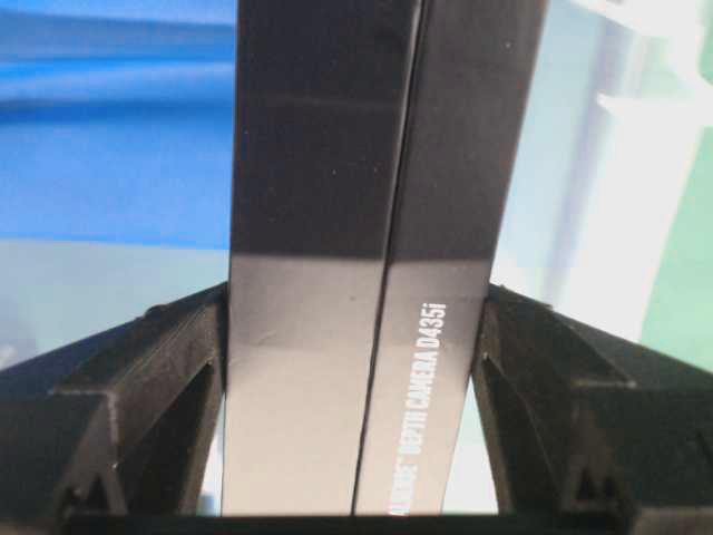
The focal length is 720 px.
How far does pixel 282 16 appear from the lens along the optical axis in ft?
0.383

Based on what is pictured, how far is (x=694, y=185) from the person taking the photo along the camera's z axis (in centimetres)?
35.9

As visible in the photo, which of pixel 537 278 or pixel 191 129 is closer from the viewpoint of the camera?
pixel 191 129

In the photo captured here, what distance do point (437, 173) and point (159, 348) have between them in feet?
0.188

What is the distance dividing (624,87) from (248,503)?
0.430ft

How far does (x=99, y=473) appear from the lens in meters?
0.089

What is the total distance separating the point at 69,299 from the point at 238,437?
25.9 cm

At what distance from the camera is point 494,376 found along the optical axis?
134 millimetres

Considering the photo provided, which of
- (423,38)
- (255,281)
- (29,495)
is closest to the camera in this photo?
(29,495)

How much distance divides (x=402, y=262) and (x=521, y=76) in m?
0.040

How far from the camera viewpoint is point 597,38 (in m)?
0.330

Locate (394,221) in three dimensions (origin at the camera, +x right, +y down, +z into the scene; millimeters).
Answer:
(8, -10, 134)

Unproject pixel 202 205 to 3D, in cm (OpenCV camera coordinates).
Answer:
(-6.9, -3.3, 33.0)

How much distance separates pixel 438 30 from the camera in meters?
0.119

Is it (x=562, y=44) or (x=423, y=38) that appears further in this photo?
(x=562, y=44)

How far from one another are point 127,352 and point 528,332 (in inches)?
2.43

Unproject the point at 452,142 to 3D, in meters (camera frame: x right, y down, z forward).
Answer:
(0.018, -0.024, 0.129)

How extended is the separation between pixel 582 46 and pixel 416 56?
24.1 centimetres

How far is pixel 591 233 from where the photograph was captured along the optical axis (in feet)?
0.626

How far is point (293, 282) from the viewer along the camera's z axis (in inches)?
5.50

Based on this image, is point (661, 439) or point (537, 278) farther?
point (537, 278)

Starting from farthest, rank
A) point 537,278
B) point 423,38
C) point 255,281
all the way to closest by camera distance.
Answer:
point 537,278, point 255,281, point 423,38

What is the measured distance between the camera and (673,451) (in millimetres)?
80
